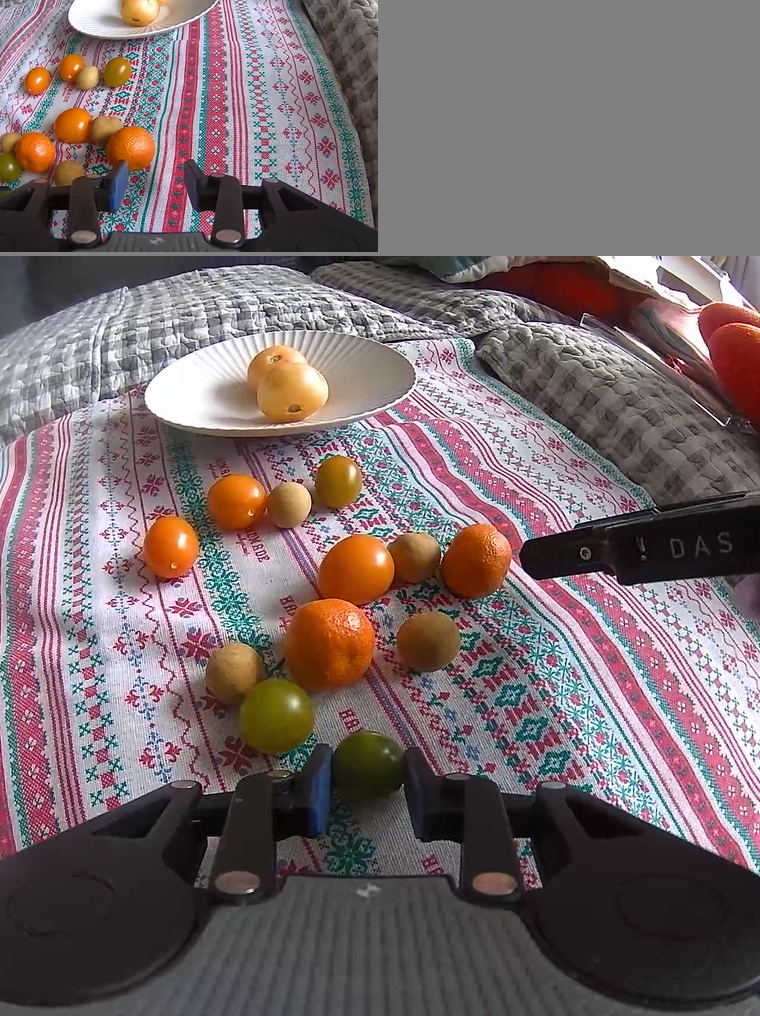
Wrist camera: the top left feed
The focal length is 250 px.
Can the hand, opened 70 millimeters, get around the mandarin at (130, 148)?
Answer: Yes
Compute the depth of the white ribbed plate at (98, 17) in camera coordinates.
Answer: 322 millimeters
